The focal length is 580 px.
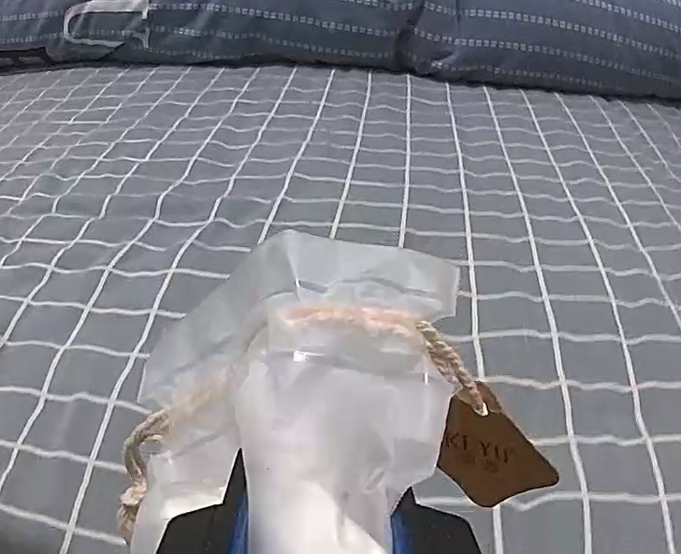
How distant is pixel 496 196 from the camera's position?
48.2 centimetres

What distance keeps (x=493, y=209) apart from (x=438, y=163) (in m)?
0.092

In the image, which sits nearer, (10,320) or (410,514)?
(410,514)

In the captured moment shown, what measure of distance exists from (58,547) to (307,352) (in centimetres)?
19.5

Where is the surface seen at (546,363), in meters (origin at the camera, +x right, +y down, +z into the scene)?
(0.120, 0.048, 0.317)

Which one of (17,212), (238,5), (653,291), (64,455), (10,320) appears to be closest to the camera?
(64,455)

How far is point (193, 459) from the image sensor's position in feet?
0.438

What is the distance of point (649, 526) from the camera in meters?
0.233

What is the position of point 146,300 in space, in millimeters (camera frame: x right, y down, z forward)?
(-124, 14, 356)

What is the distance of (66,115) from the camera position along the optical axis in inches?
25.00

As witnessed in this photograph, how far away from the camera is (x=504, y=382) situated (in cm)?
30.5

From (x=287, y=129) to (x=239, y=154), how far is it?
7.4cm

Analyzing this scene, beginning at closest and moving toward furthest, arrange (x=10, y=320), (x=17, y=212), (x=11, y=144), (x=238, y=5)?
(x=10, y=320) < (x=17, y=212) < (x=11, y=144) < (x=238, y=5)

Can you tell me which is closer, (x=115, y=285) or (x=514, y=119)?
(x=115, y=285)

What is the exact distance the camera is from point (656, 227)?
448 millimetres

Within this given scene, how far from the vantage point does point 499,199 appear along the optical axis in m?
0.475

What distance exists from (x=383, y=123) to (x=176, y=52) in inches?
13.11

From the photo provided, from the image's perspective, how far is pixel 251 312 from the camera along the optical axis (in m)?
0.133

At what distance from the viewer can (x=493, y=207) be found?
0.465 meters

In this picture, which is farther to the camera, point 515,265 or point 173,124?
point 173,124

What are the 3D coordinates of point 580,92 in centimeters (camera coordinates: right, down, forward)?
(32.5, -25.6, 71.0)

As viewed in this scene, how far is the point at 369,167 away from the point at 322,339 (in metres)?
0.417

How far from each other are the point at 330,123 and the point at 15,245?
0.340 m
